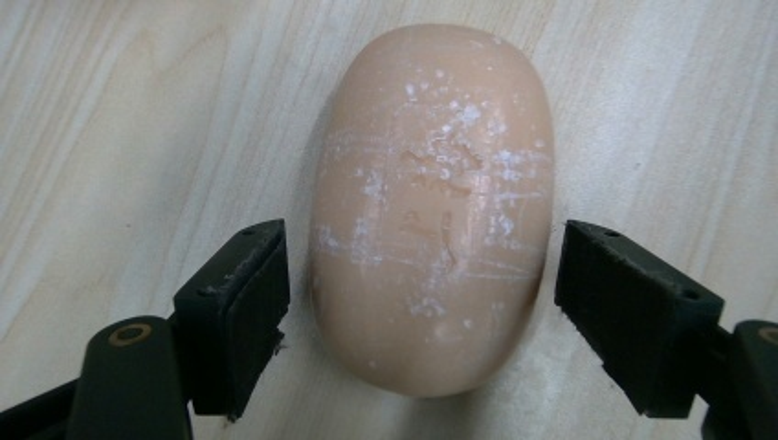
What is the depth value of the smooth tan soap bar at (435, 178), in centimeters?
8.6 cm

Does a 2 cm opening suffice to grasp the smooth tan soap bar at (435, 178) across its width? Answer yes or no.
No

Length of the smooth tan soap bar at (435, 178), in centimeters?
8.4 cm

